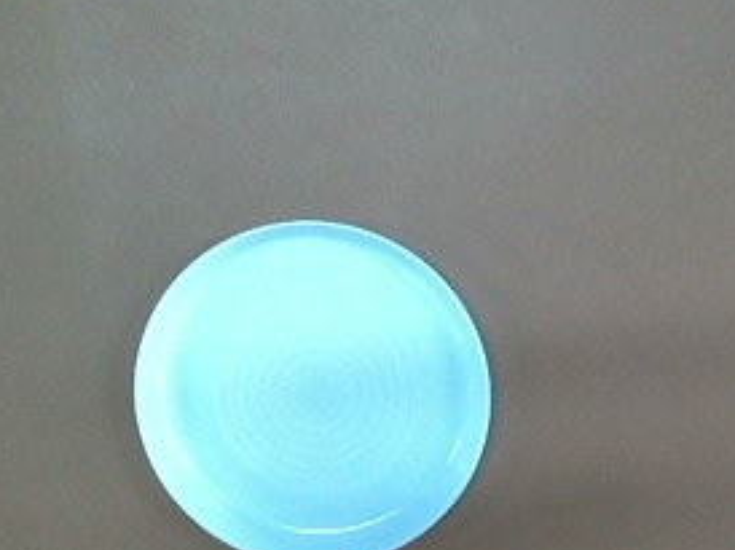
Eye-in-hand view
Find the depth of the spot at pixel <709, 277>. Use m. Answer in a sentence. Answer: The spot at pixel <709, 277> has a depth from the camera of 0.540 m.
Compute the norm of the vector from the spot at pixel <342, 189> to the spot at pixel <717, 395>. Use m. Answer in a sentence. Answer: The spot at pixel <342, 189> and the spot at pixel <717, 395> sit about 0.228 m from each other.
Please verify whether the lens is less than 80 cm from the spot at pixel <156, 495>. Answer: Yes
